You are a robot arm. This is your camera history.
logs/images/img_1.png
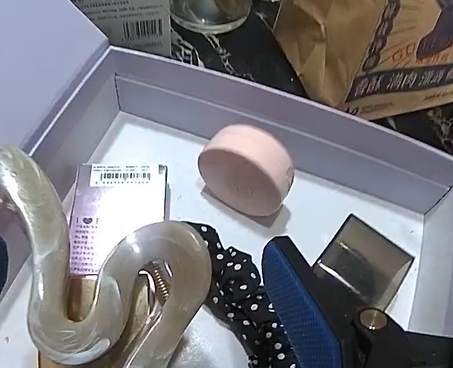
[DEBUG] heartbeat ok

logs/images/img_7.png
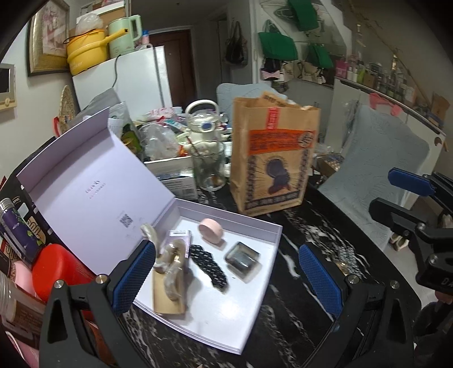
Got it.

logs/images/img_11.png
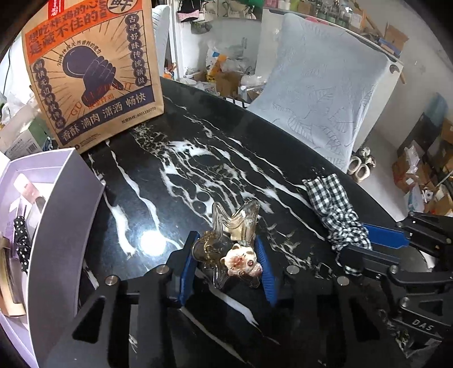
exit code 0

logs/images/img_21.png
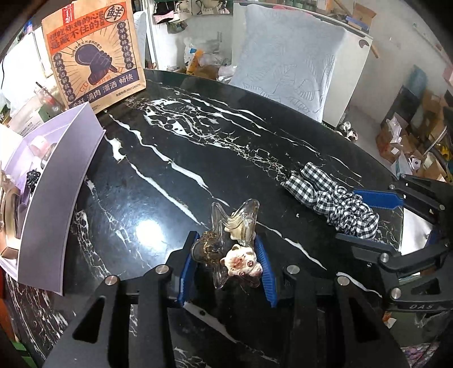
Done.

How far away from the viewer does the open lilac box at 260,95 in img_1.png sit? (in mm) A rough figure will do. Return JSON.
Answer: {"estimate_mm": 204}
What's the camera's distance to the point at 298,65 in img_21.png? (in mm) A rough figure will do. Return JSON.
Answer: {"estimate_mm": 513}
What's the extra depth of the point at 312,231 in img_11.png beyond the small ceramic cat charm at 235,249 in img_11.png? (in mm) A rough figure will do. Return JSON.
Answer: {"estimate_mm": 40}
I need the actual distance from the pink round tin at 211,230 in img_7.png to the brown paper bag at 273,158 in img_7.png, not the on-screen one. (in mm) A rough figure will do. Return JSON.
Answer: {"estimate_mm": 168}
